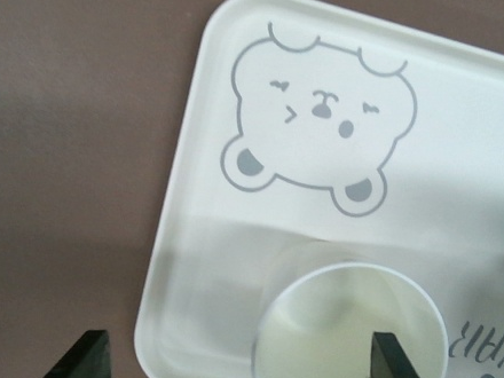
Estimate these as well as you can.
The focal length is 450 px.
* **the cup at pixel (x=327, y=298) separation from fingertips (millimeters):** 93
